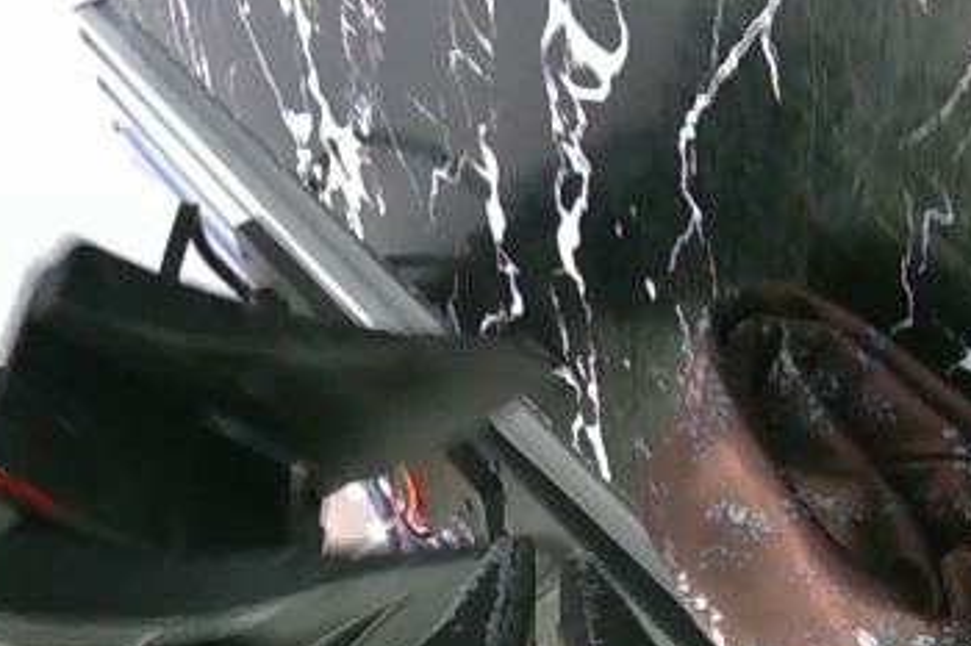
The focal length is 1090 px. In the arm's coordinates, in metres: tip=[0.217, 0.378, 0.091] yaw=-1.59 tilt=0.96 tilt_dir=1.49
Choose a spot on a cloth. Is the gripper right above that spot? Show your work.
Cloth: at (864, 533)
Going straight down, the gripper lands at: (755, 444)
Offset right in the image ≈ 0.019 m
Offset up in the image ≈ -0.007 m
Image right, in the arm's axes = (cos(yaw), sin(yaw)) = (cos(-1.59), sin(-1.59)) = (-0.019, -1.000)
Image up, in the arm's axes = (-sin(yaw), cos(yaw)) = (1.000, -0.019)
Move = offset right × image right + offset up × image up = 0.019 × (-0.019, -1.000) + (-0.007) × (1.000, -0.019) = (-0.007, -0.019) m
Goal = tip + move = (0.217, 0.378) + (-0.007, -0.019) = (0.210, 0.359) m
Length of the move = √((-0.007)² + (-0.019)²) = 0.02025 m
Lined up (within 0.02 m)? 0.02025 ≥ 0.02, so no
